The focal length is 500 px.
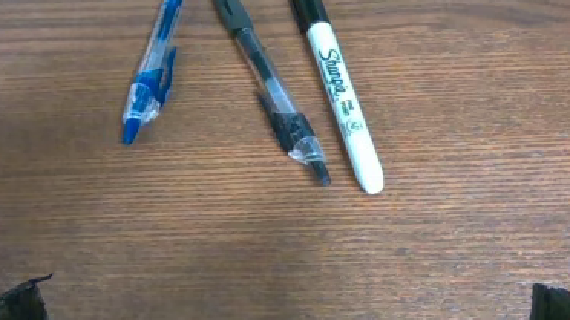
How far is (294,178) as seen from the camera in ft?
0.680

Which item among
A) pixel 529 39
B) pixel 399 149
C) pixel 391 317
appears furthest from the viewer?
pixel 529 39

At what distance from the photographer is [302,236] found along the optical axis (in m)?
0.196

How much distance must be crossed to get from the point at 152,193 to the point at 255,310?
0.065 metres

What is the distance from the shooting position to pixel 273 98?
0.724ft

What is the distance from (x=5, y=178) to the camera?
216 mm

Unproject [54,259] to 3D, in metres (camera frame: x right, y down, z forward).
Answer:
(-0.090, 0.039, 0.197)

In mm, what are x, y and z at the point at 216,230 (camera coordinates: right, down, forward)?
(-27, 28, 199)

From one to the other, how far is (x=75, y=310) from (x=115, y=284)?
16 millimetres

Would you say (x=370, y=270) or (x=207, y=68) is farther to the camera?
(x=207, y=68)

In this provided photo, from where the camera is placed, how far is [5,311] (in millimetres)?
83

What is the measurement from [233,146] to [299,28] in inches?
2.87

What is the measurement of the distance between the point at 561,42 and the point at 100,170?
22.1 cm

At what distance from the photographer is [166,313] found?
185 millimetres

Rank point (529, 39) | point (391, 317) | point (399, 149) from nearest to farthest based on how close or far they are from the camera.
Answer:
1. point (391, 317)
2. point (399, 149)
3. point (529, 39)

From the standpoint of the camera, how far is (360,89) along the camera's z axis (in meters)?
0.226

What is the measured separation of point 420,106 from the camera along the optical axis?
220mm

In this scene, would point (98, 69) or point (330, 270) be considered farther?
point (98, 69)

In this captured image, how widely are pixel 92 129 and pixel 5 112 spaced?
0.148 feet

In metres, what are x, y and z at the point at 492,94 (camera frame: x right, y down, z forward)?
(0.094, -0.030, 0.221)

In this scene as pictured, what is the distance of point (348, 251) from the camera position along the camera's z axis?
192 millimetres

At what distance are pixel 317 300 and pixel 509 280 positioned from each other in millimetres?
71

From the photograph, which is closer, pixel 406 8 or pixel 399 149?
pixel 399 149
